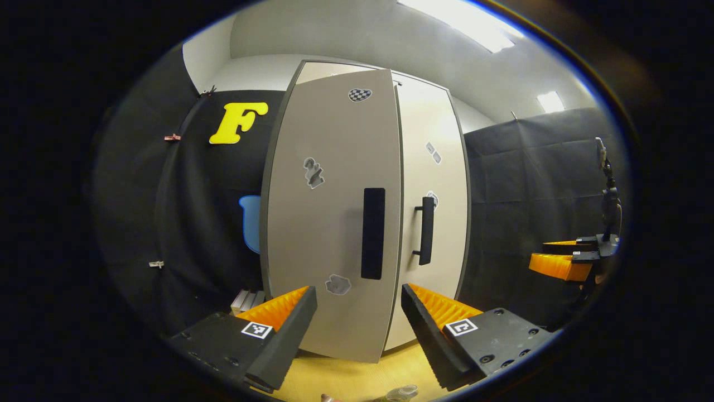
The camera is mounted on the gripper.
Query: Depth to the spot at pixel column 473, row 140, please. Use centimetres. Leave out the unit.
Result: 150.1
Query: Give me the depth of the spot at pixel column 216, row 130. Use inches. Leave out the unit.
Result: 27.1
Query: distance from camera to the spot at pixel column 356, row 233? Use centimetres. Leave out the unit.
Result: 27.0
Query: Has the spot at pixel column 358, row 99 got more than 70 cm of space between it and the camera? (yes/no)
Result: no
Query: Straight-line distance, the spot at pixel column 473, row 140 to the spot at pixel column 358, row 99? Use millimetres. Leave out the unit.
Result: 1814
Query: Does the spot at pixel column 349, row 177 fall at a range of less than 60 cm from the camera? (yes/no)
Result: yes
